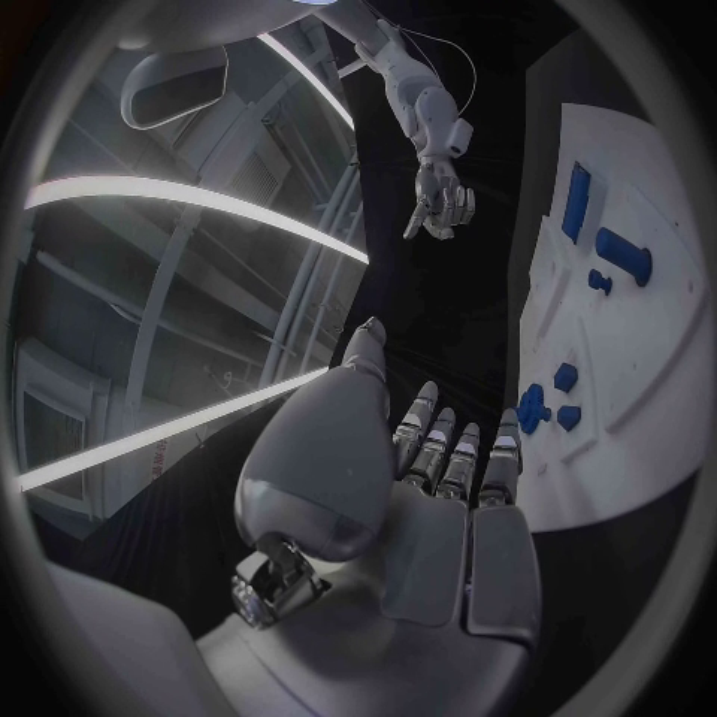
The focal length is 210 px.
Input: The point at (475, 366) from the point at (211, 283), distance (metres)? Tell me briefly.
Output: It comes to 2.62 m.
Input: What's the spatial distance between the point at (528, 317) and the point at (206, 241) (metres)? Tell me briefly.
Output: About 2.69 m.
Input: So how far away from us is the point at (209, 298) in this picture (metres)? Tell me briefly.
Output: Estimated at 1.93 m.
